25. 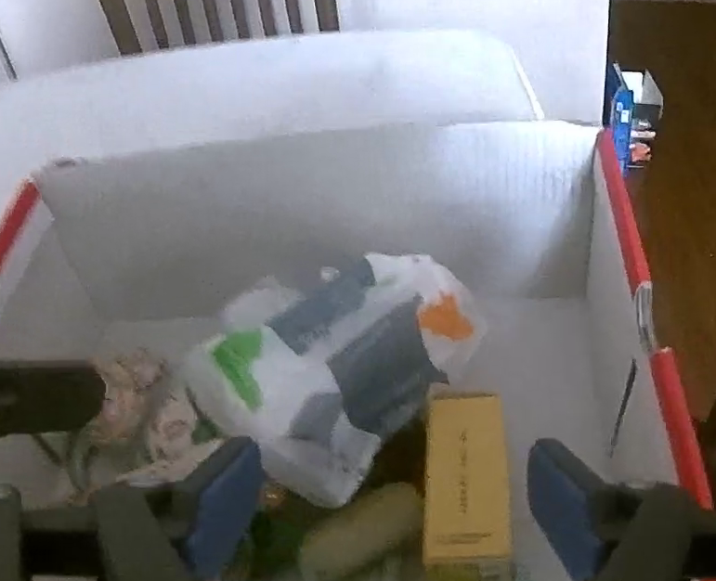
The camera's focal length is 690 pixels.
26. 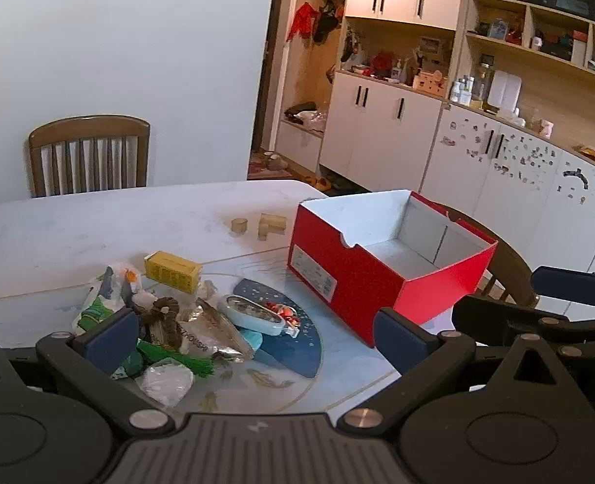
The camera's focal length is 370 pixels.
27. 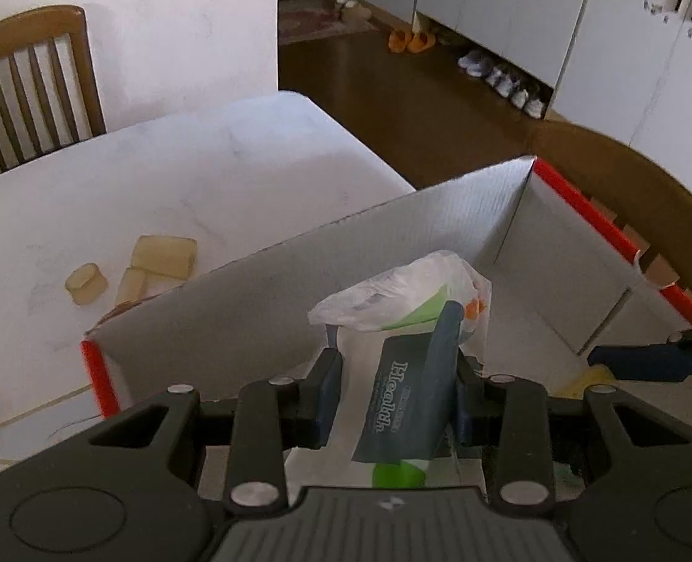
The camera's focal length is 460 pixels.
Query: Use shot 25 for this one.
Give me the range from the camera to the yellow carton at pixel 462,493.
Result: The yellow carton at pixel 462,493 sits about 23.3 centimeters away.
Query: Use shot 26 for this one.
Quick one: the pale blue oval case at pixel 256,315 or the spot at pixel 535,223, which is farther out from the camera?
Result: The spot at pixel 535,223 is more distant.
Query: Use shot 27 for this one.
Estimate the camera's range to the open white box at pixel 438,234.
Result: 27.8 centimeters from the camera.
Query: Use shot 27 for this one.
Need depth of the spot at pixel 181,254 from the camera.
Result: Maybe 33.3 centimeters.
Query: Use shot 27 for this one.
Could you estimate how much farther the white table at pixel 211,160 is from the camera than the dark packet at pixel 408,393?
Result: Just about 29.3 centimeters.
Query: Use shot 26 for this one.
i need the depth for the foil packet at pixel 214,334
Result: Estimated at 38.0 centimeters.
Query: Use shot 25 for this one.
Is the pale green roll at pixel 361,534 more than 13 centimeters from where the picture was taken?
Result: yep
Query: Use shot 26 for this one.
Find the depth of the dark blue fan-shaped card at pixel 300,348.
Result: The camera is 43.7 centimeters from the dark blue fan-shaped card at pixel 300,348.
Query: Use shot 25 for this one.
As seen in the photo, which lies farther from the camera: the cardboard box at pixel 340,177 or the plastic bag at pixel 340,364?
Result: The cardboard box is further away.
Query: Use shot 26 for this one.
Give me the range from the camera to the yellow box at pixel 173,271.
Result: The yellow box at pixel 173,271 sits about 47.2 centimeters away.
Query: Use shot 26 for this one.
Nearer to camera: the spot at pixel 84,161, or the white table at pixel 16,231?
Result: The closer one is the white table at pixel 16,231.
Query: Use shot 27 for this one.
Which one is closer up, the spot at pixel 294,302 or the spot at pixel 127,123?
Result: The spot at pixel 294,302 is closest.
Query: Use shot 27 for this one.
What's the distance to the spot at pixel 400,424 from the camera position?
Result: I'd estimate 12.6 centimeters.
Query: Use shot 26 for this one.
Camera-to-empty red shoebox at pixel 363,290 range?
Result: Estimated at 45.8 centimeters.
